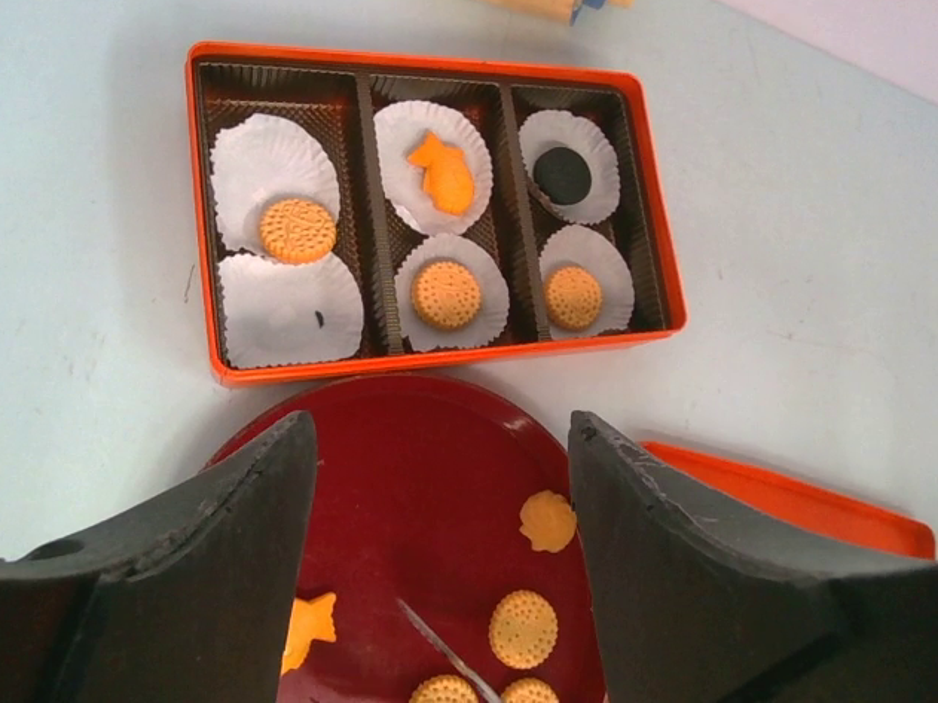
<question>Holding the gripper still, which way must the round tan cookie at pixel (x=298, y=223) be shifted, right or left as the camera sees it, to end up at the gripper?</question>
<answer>Right</answer>
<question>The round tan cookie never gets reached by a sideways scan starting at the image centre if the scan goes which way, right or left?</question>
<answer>Right</answer>
